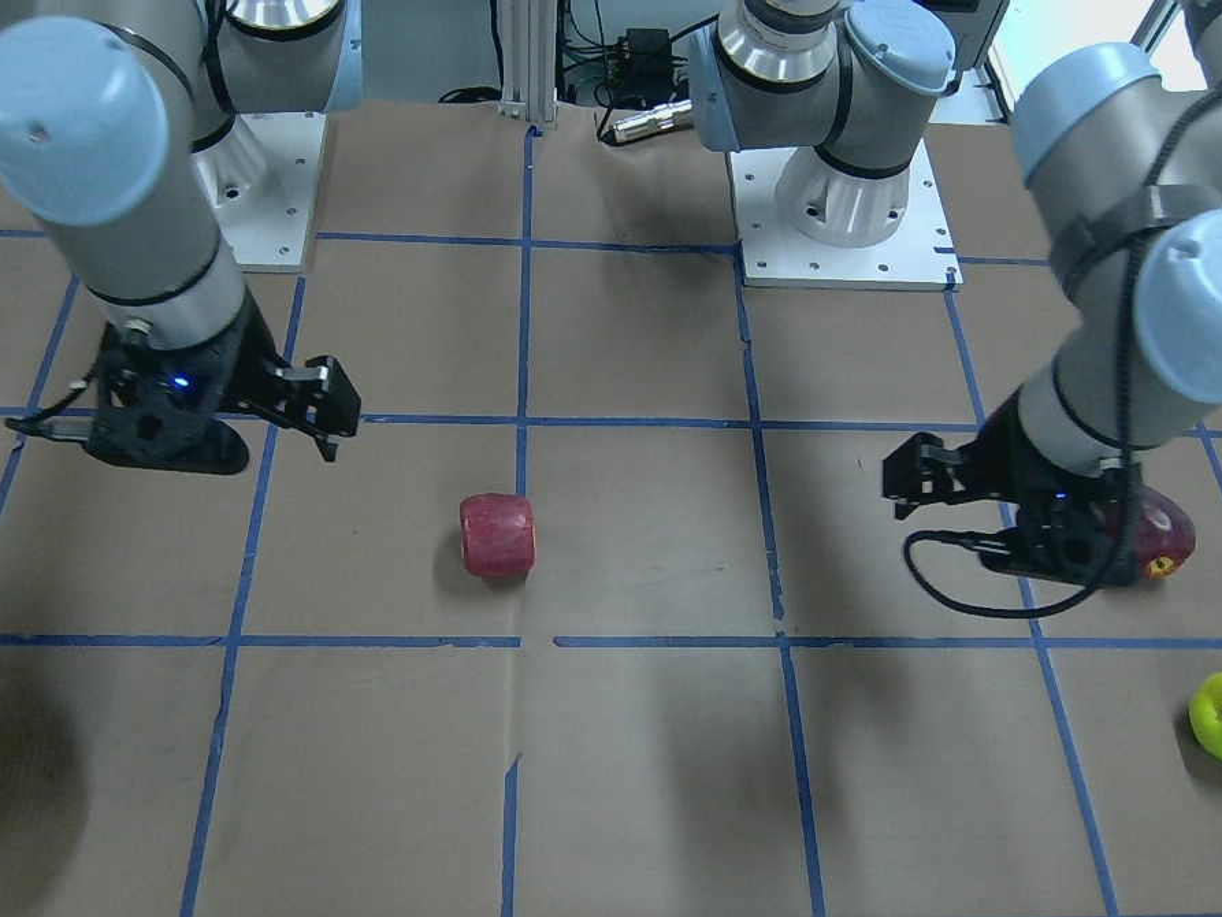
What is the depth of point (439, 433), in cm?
95.7
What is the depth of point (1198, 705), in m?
0.827
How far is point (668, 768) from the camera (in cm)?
80.5
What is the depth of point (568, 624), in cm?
86.5
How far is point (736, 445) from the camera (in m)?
0.964
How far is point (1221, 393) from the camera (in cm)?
43.3
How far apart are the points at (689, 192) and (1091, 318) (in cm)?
74.3
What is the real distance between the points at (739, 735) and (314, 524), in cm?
43.8
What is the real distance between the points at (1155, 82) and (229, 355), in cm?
50.4
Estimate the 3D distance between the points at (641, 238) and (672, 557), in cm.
40.8
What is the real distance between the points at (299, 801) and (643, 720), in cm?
29.2
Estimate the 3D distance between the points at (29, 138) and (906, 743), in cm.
75.5
